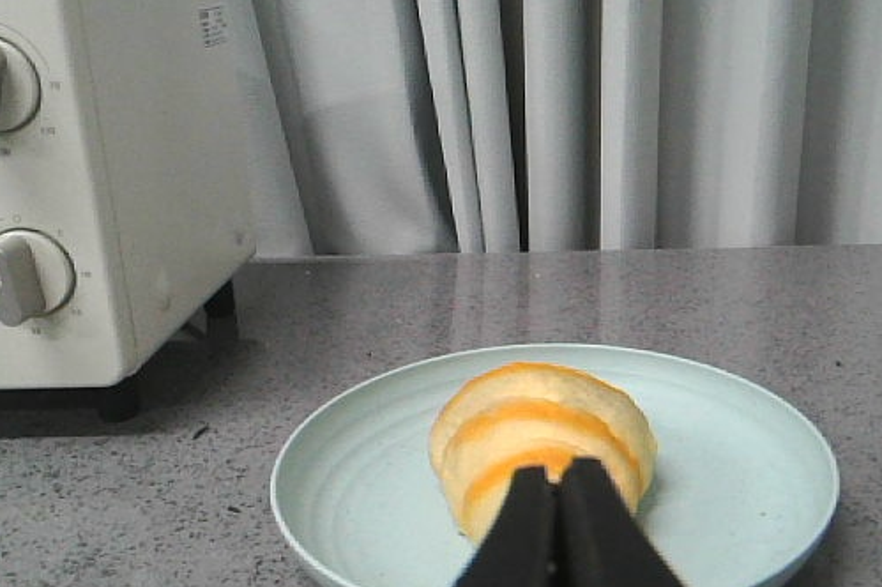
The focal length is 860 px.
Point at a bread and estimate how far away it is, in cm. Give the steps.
Position in the image: (525, 414)
Endpoints: (431, 464), (648, 422)
Size in pixels = sqrt((648 - 431)^2 + (464 - 422)^2) = 221 px
Physical size: about 8.1 cm
Distance = focal length * physical size / size in pixels = 860 * 8.1 / 221 = 31.5 cm
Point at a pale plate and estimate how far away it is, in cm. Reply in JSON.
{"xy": [737, 508], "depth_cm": 31.7}
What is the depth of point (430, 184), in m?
0.69
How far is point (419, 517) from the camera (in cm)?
31.4
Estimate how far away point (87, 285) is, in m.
0.35
